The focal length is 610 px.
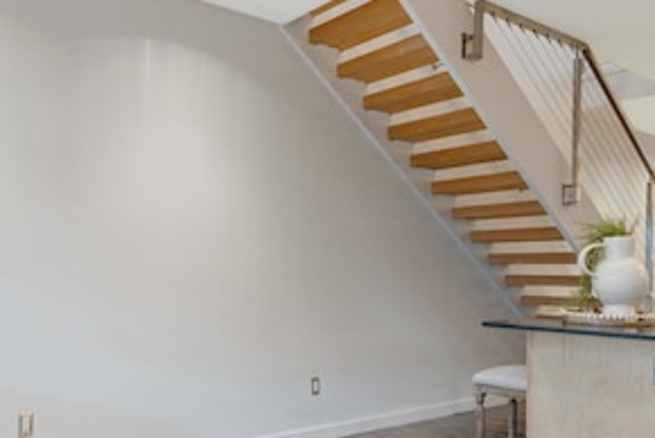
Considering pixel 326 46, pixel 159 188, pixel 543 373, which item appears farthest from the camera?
pixel 326 46

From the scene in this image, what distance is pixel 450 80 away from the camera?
3678 millimetres

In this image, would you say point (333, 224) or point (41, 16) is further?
point (333, 224)

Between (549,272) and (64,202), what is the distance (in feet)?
12.5

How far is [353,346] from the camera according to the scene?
14.4 ft

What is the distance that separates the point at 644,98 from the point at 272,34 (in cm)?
354

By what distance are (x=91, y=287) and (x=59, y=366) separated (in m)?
0.44

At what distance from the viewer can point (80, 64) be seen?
3.17 metres

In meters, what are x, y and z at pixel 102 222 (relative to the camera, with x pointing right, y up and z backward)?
(-1.22, -0.02, -3.17)

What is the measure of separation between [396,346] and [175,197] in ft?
6.97

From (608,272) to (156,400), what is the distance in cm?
237

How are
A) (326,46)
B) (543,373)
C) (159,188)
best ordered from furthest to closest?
(326,46)
(159,188)
(543,373)

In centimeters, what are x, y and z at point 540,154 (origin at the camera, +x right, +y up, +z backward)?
(120, 35, -376)

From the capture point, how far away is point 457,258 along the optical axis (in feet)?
17.1

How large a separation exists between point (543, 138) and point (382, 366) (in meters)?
1.93

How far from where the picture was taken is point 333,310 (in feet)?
14.0

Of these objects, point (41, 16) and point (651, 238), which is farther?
point (651, 238)

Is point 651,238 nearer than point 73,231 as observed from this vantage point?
No

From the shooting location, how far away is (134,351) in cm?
323

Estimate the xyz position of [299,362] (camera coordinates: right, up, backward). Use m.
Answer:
(-0.21, -0.97, -4.04)

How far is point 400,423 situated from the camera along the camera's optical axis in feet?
15.0

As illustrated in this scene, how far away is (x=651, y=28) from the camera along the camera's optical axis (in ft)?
13.8

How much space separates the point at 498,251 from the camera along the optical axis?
17.2 feet
